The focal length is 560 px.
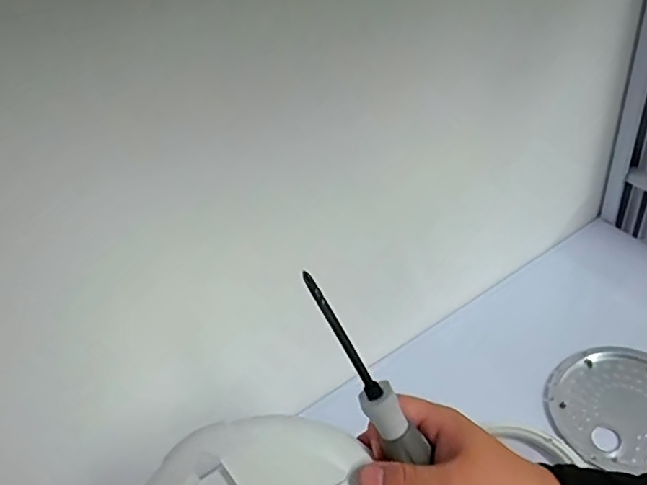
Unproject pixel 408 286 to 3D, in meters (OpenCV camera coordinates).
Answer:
(0.178, 0.091, 1.141)

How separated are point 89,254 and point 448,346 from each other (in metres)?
0.540

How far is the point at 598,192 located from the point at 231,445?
2.665ft

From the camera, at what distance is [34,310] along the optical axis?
75.3 cm

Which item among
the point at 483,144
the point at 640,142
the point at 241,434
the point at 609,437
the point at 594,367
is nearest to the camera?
the point at 241,434

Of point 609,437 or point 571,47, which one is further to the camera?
point 571,47

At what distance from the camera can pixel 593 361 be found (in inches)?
28.65

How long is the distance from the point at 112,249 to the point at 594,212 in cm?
80.1

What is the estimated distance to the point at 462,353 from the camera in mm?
867

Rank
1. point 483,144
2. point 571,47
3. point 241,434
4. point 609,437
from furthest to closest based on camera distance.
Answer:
point 483,144, point 571,47, point 609,437, point 241,434

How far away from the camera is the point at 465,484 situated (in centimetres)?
33.9

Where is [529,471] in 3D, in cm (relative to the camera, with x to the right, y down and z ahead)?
(13.8, 15.4, 35.6)

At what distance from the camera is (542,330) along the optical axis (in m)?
0.853

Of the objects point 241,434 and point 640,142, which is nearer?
point 241,434

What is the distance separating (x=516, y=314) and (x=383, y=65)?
525 millimetres

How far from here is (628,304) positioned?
0.813m

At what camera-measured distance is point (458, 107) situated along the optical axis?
3.331ft

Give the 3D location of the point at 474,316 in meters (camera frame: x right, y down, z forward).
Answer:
(0.241, 0.118, 0.865)

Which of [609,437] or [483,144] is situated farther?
[483,144]

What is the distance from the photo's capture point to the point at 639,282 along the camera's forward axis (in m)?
0.817

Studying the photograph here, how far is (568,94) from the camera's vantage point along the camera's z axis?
0.886m

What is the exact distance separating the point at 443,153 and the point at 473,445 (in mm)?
770

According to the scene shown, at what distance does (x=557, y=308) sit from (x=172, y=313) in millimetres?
599
